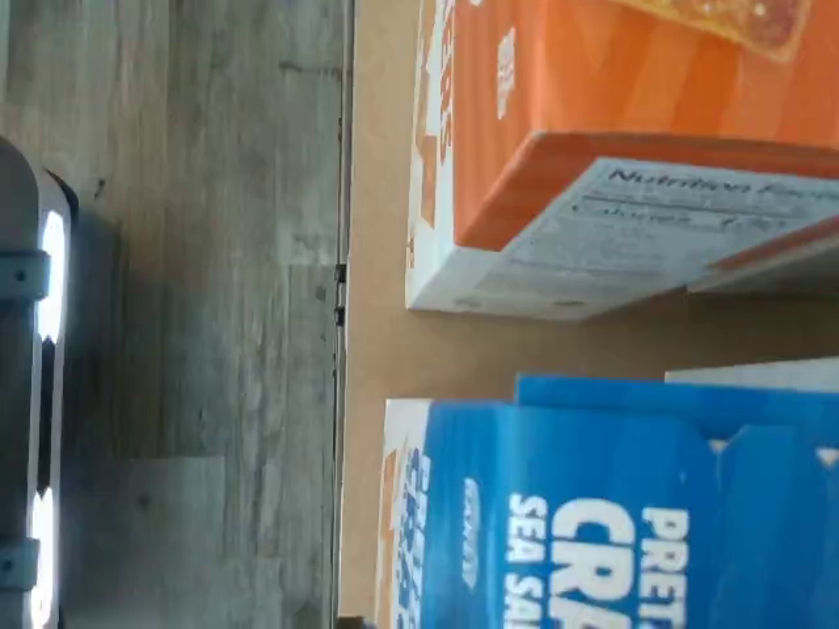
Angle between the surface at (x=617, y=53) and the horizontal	6°
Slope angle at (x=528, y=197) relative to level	90°
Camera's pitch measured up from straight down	8°
